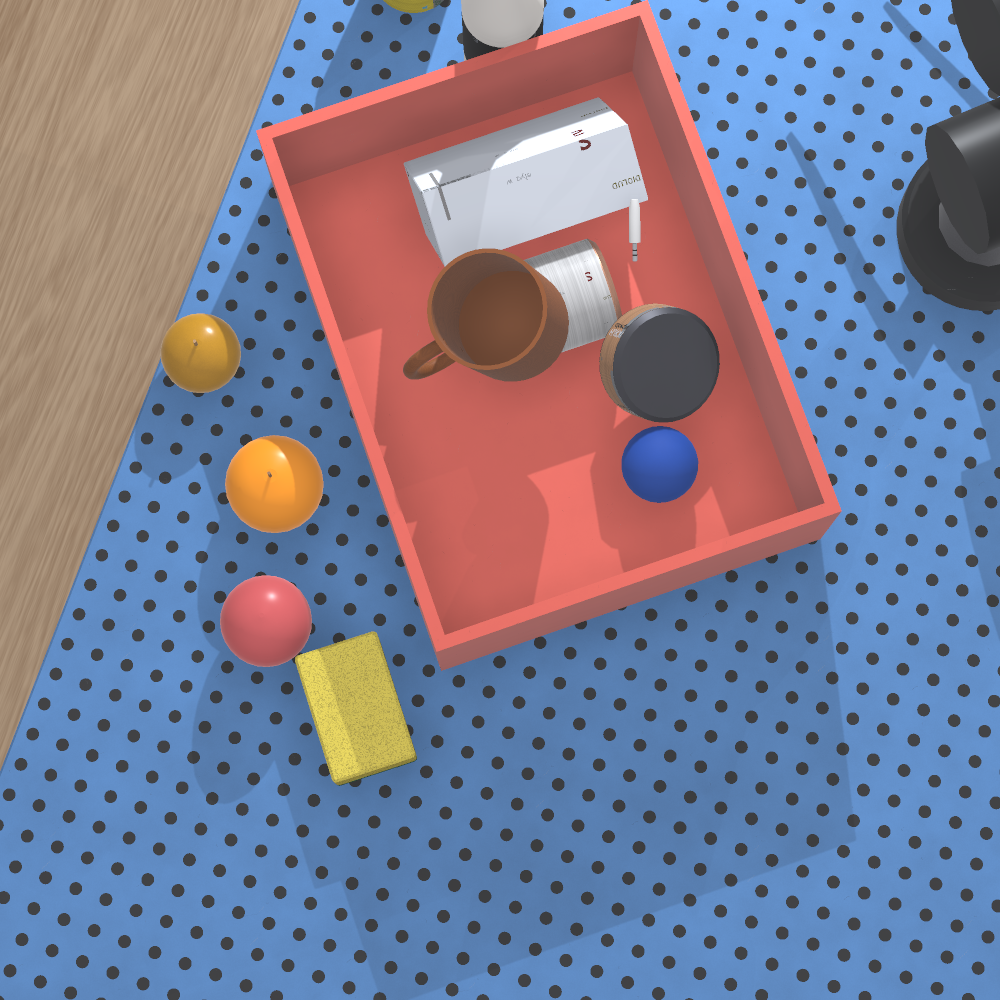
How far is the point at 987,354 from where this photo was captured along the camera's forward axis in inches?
74.02

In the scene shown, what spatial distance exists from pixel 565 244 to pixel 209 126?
1.01 m

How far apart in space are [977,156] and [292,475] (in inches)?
21.02

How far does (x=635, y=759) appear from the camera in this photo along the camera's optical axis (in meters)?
1.83

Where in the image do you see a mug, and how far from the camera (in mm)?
(492,319), 1801 mm

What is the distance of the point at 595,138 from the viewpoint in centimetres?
179.2

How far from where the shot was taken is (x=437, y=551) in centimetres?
185.2

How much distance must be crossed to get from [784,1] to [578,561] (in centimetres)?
47.0

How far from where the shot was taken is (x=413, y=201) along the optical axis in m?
1.90

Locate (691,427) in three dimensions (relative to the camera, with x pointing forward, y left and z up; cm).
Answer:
(186.8, -14.4, 5.5)

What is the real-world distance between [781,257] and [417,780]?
484mm

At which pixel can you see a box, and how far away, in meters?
(526, 180), 1.794 meters

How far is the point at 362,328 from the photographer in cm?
188.3

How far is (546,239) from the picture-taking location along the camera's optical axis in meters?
1.89

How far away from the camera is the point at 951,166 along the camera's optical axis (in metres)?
1.71

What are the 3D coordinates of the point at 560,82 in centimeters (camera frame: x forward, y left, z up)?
(188.6, -4.6, 31.7)
